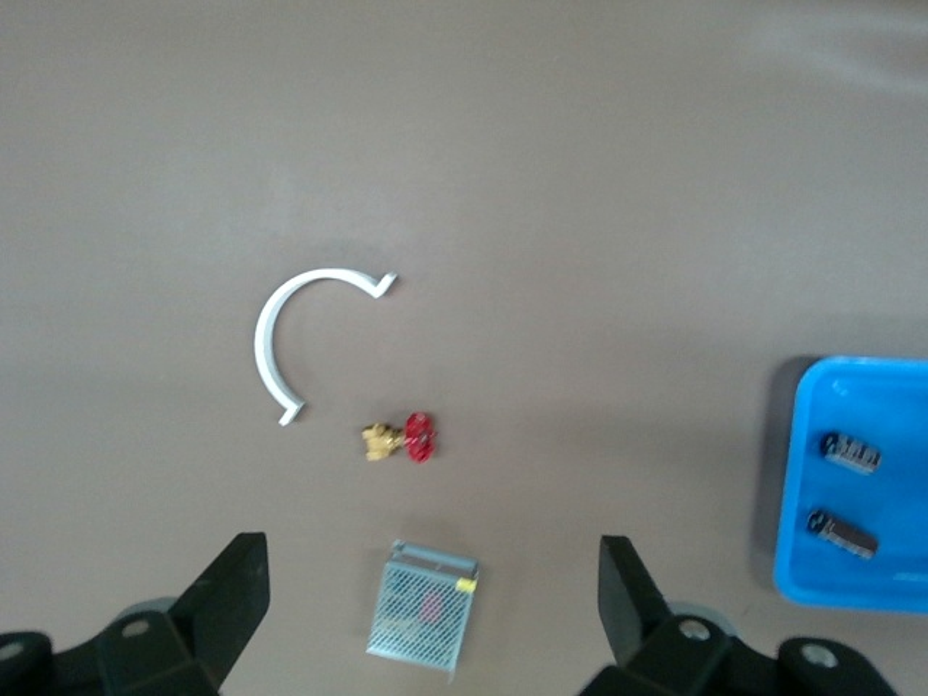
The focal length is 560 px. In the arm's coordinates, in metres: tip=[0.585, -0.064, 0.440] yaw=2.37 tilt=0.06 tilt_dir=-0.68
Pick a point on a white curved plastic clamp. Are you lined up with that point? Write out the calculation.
White curved plastic clamp: at (374, 289)
Going straight down, the gripper lands at: (483, 373)
Offset right in the image ≈ -0.108 m
Offset up in the image ≈ 0.091 m
Image right, in the arm's axes = (cos(yaw), sin(yaw)) = (cos(2.37), sin(2.37)) = (-0.717, 0.697)
Image up, in the arm's axes = (-sin(yaw), cos(yaw)) = (-0.697, -0.717)
Move = offset right · image right + offset up · image up = -0.108 · (-0.717, 0.697) + 0.091 · (-0.697, -0.717) = (0.014, -0.141) m
New position = tip + move = (0.585, -0.064) + (0.014, -0.141) = (0.599, -0.205) m
Distance to move = √(0.014² + (-0.141)²) = 0.142 m
Lined up (within 0.02 m)? 0.142 ≥ 0.02, so no
